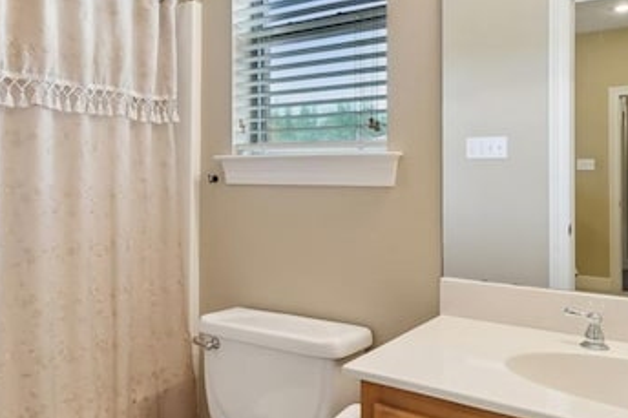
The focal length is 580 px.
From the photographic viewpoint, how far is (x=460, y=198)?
1.55 metres

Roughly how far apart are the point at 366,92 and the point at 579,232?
687 millimetres

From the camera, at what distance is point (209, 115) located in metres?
2.00

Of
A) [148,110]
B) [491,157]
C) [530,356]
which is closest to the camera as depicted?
[530,356]

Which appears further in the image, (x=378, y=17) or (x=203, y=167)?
(x=203, y=167)

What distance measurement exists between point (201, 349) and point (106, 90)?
905 mm

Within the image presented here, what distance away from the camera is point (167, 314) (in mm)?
1966

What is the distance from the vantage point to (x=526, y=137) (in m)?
1.48

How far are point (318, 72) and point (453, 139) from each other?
51 cm

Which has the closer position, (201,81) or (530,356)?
(530,356)

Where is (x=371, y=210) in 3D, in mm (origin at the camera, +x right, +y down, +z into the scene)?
(161, 2, 1687)

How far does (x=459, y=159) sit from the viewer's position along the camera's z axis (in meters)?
1.55

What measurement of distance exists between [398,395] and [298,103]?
3.41 ft

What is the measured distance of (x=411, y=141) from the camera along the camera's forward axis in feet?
5.30

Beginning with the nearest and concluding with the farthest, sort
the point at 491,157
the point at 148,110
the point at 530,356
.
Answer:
the point at 530,356 → the point at 491,157 → the point at 148,110

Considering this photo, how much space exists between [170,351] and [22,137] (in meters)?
0.89

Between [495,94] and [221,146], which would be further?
[221,146]

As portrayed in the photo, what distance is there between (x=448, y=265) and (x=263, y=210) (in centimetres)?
63

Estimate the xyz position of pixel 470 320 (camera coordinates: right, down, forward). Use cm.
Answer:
(39, 28, 153)

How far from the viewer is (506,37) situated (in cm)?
149

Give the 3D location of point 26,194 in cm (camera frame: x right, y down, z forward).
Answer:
(-79, -4, 153)

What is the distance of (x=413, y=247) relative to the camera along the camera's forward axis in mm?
1627

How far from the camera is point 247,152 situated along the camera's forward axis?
1959 millimetres
